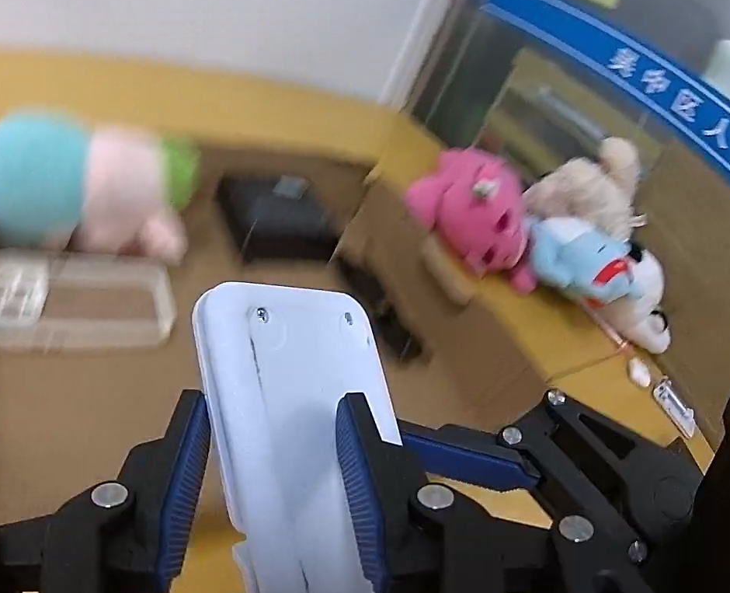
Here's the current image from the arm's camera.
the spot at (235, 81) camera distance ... 85 cm
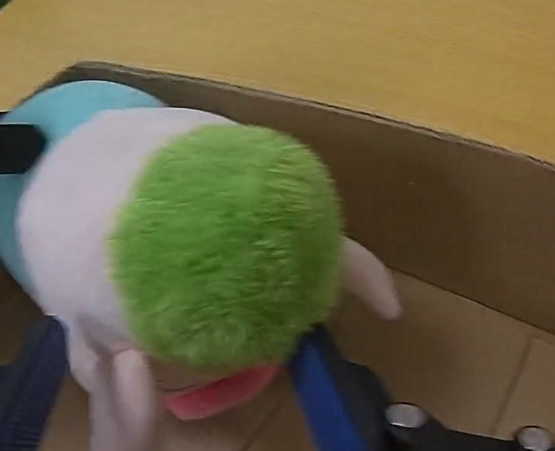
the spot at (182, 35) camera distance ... 36 cm
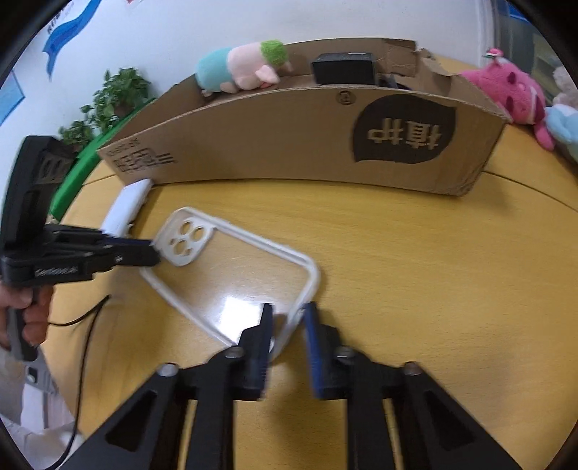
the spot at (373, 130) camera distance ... 12 cm
